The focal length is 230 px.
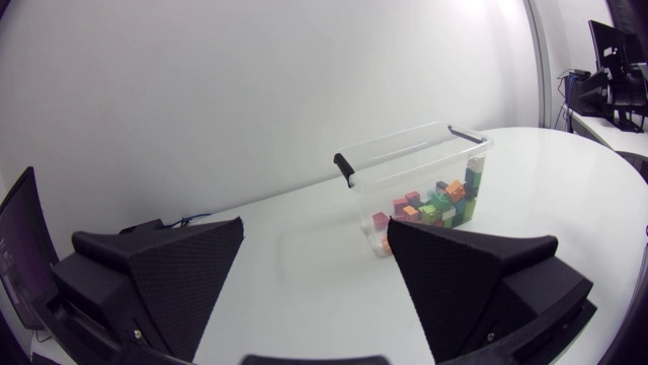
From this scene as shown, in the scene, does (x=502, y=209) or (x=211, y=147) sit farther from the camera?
(x=211, y=147)

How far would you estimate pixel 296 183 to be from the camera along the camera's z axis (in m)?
0.778

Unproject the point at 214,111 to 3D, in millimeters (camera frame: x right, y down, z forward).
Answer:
(-314, -170, 656)

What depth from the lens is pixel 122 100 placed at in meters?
0.576

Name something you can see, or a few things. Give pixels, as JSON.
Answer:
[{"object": "container", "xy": [415, 167]}]

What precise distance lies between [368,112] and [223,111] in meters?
0.467

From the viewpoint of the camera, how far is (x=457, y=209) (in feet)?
1.248

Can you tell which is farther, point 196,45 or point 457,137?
point 196,45

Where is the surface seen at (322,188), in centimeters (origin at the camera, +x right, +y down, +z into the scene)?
(2.5, 7.3, 73.1)

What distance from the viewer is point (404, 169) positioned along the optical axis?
0.497 m

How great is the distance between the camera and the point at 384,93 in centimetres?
72.2

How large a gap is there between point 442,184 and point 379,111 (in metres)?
0.446

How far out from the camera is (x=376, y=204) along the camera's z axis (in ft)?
1.112

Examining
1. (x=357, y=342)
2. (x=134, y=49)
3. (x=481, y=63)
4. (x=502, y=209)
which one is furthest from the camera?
(x=481, y=63)

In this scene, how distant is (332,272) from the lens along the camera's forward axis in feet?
1.306

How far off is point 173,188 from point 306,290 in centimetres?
61.4

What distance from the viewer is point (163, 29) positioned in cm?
53.1

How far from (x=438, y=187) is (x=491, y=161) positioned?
40.9 cm
